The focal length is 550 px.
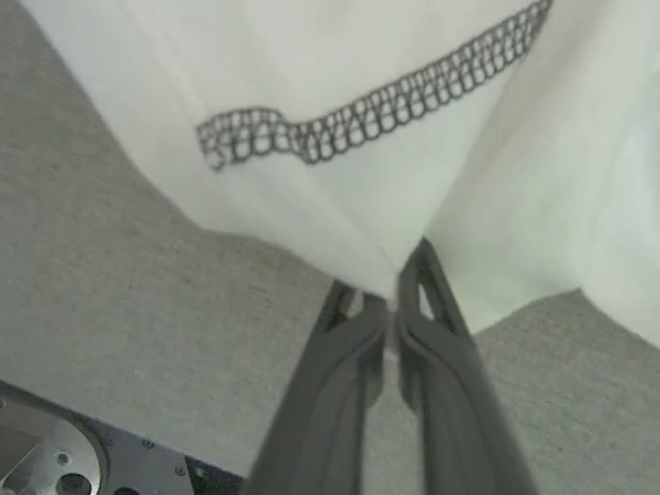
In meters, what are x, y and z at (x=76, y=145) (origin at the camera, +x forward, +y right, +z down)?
(0.153, -0.069, -0.028)

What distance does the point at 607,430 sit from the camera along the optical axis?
0.545 feet

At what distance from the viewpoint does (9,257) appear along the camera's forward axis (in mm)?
161

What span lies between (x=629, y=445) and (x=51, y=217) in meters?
0.185

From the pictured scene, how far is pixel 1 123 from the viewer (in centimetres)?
15.1

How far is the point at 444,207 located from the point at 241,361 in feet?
0.264

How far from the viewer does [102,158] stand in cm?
15.4

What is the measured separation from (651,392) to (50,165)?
0.608ft

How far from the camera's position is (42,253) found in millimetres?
160

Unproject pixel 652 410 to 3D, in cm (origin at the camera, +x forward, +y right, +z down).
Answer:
(16.1, 9.7, 4.9)

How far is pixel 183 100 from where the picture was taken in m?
0.114

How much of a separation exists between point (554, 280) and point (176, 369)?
110 mm

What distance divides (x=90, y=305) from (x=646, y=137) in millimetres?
156

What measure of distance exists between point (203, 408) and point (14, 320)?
6.1 cm

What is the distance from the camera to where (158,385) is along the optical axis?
17.1 centimetres

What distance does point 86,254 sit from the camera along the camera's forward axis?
160 millimetres

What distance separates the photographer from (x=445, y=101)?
0.118 meters

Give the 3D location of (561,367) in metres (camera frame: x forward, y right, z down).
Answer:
(0.160, 0.069, 0.036)
